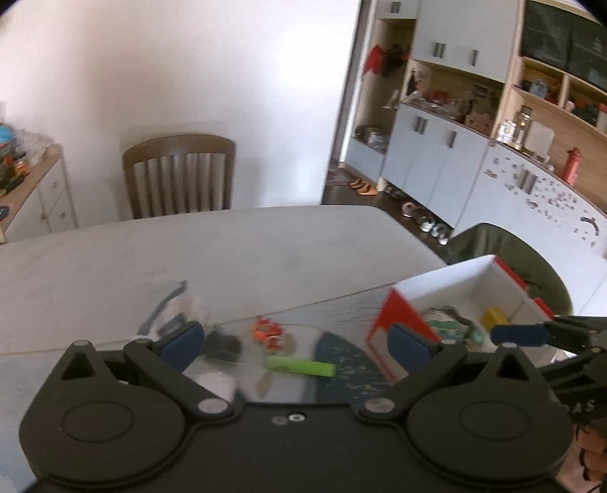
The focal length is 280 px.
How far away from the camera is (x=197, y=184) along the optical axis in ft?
3.618

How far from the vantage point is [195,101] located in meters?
0.966

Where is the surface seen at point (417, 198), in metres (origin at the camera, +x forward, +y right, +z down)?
(2.337, 1.066, -0.540)

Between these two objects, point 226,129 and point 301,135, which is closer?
point 226,129

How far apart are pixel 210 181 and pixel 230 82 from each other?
432 millimetres

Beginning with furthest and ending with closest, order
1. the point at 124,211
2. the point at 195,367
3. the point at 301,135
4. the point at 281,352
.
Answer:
the point at 301,135
the point at 124,211
the point at 281,352
the point at 195,367

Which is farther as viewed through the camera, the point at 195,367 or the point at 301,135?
the point at 301,135

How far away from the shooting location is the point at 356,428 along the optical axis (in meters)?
0.052

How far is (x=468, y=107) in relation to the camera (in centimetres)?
187.6

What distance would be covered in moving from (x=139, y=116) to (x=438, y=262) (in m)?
1.150

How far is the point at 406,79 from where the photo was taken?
2087 millimetres

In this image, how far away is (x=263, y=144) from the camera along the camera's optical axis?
4.019ft

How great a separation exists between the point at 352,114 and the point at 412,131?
0.868 meters

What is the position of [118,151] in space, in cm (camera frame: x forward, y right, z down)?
(93.6, -74.4, -44.1)

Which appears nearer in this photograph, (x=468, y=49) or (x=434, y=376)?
(x=434, y=376)

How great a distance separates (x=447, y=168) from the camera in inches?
77.55

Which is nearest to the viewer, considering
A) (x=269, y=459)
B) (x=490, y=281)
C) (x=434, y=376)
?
(x=269, y=459)

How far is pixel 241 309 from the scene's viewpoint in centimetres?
39.7

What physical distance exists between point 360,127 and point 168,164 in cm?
249.4

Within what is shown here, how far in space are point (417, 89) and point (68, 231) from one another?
2815mm

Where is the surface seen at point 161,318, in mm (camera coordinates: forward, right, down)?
(298, -159, 70)

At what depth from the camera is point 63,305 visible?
0.327 metres

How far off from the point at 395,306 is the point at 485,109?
2.409 metres
